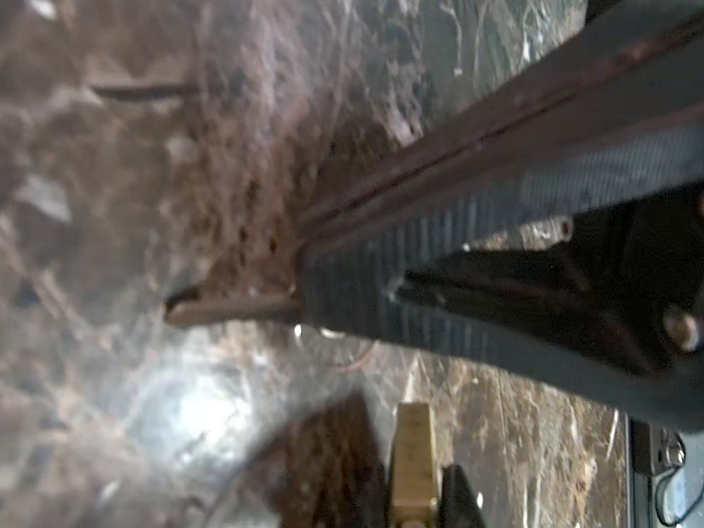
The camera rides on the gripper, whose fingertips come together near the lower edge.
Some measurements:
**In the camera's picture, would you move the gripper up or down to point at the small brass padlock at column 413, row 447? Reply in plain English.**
Going by the hand-eye camera, the hand must shift toward the small brass padlock at column 413, row 447 up.

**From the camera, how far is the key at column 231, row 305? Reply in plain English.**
The z-distance from the camera to the key at column 231, row 305 is 0.077m.

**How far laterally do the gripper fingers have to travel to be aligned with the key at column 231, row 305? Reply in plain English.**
The TCP must translate sideways to align with the key at column 231, row 305, by 0.029m to the left.

